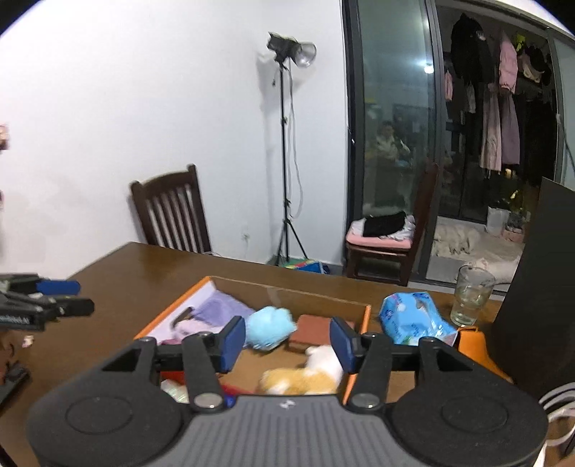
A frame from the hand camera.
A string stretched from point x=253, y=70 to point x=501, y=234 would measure 10.6 feet.
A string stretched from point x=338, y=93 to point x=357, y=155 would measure 1.5 feet.
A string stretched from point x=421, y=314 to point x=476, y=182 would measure 10.2 feet.
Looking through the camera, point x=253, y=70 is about 4.8 feet away.
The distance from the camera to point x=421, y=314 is 1.3 feet.
